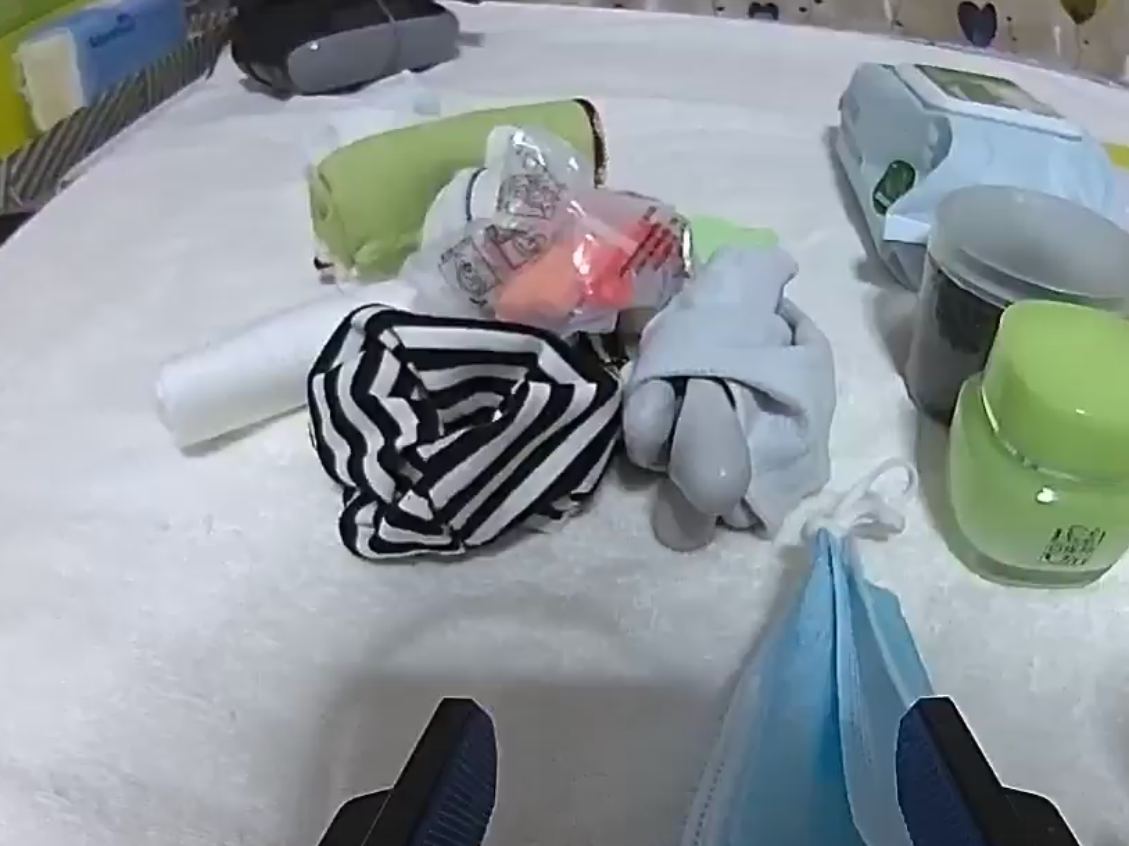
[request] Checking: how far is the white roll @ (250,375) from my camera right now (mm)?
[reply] About 216 mm
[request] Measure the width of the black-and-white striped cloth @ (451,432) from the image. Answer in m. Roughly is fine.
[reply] About 0.05 m
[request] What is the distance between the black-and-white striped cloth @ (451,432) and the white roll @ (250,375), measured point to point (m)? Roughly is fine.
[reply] About 0.07 m
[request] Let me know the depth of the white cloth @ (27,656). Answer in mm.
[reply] About 172 mm
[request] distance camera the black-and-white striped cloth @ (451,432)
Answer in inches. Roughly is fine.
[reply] About 8 in
